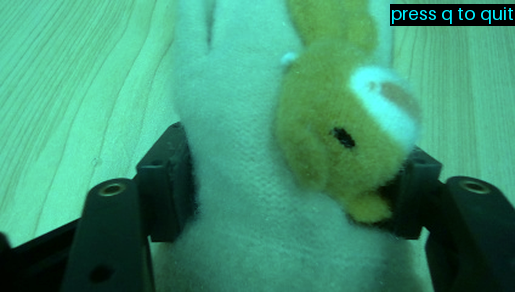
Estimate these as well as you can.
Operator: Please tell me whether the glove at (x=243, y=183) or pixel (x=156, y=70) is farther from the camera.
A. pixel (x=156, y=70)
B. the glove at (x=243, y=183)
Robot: A. pixel (x=156, y=70)
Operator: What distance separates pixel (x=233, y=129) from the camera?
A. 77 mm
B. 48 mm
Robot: A. 77 mm
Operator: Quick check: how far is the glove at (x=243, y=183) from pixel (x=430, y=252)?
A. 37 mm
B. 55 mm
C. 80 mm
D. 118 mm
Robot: B. 55 mm
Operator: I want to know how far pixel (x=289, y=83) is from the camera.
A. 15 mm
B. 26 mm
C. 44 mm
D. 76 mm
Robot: D. 76 mm
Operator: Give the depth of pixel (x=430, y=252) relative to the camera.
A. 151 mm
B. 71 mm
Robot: B. 71 mm
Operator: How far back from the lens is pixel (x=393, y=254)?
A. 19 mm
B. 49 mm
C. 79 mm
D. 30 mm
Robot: C. 79 mm
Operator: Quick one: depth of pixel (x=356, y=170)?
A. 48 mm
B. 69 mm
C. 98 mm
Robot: B. 69 mm
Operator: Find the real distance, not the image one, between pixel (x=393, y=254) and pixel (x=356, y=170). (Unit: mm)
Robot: 32 mm
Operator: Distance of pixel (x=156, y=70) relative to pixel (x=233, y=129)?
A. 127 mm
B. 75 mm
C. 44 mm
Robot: B. 75 mm
